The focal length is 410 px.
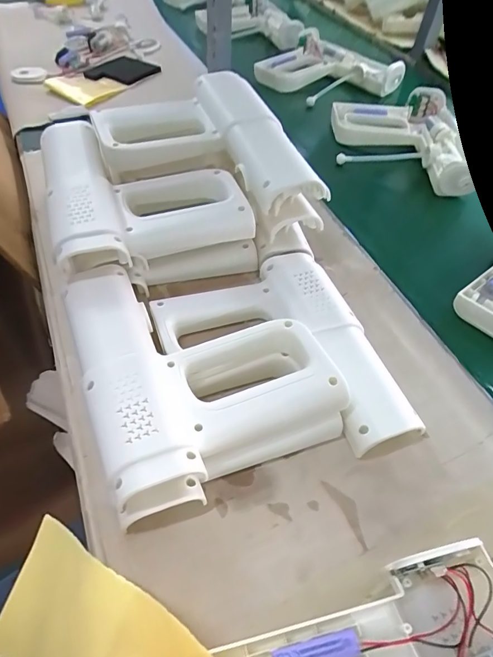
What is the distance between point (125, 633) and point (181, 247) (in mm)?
304

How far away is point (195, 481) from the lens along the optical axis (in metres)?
0.293

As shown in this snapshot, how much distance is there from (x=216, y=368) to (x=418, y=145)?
0.481 metres

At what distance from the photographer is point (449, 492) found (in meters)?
0.313

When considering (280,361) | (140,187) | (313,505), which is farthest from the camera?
(140,187)

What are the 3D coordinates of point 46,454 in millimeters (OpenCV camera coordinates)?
(-310, 195, 642)

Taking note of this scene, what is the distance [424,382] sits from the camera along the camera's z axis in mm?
372

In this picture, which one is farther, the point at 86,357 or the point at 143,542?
the point at 86,357

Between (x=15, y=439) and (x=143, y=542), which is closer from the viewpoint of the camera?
(x=143, y=542)

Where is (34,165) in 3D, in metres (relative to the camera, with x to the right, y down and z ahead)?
(-0.283, -0.217, 0.555)

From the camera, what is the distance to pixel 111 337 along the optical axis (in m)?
0.325

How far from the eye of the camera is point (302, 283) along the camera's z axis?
15.60 inches

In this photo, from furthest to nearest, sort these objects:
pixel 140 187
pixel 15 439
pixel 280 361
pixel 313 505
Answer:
1. pixel 15 439
2. pixel 140 187
3. pixel 280 361
4. pixel 313 505

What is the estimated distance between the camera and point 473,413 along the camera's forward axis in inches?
13.91

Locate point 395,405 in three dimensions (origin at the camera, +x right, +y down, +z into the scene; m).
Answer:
(0.118, 0.061, 0.330)

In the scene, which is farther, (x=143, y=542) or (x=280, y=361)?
(x=280, y=361)

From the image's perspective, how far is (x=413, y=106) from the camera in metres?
0.657

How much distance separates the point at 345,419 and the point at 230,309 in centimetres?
14.7

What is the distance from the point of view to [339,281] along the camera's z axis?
44.3 cm

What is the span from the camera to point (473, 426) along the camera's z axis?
0.345 metres

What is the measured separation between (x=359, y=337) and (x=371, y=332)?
3.7 centimetres

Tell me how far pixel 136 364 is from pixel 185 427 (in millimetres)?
60

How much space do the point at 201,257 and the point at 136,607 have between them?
30.1 centimetres
